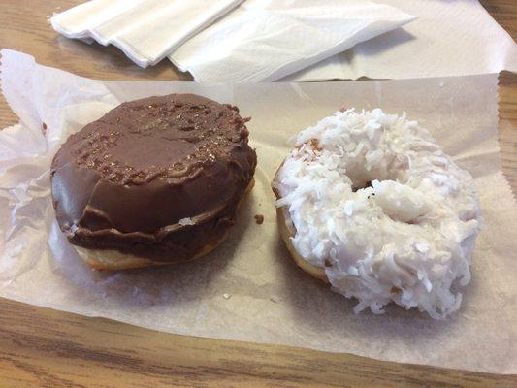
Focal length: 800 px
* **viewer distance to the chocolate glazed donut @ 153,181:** 32.1 cm
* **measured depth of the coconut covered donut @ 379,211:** 31.8 cm
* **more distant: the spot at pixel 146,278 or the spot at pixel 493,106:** the spot at pixel 493,106
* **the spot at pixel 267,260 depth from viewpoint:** 34.9 cm
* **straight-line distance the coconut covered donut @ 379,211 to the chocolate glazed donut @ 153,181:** 9.1 cm
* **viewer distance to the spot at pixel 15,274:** 34.0 cm
